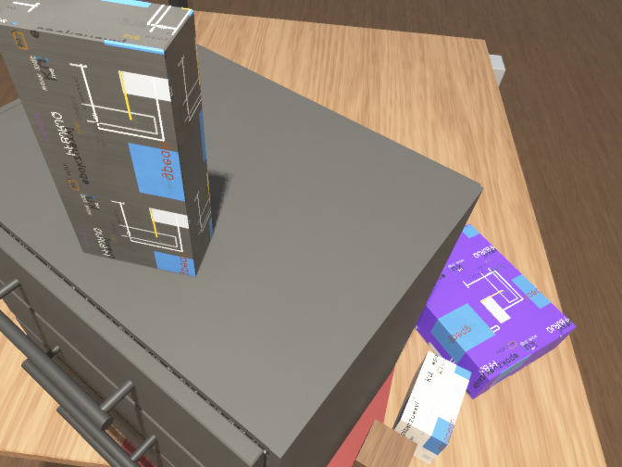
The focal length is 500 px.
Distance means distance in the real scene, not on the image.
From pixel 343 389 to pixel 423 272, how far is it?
106mm

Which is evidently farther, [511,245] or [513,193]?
[513,193]

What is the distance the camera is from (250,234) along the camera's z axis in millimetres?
379

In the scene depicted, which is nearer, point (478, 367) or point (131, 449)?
point (131, 449)

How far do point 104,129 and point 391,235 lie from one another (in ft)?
0.732

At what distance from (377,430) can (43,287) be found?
414 mm

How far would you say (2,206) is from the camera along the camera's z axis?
0.374m

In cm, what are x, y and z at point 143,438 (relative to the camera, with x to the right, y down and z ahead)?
(-17.1, 21.0, 50.8)

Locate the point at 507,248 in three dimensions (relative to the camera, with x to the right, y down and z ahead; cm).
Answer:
(33.2, 2.6, 87.8)

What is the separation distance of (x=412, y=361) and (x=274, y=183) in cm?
41.7

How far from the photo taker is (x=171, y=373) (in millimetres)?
313

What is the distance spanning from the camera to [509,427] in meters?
0.678

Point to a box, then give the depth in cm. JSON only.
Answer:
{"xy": [488, 315], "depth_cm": 70.8}

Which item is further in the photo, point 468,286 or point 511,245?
point 511,245

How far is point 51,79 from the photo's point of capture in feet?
0.789

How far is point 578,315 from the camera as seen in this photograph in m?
1.922

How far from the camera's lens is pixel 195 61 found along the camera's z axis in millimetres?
261

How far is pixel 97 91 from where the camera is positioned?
24.1cm
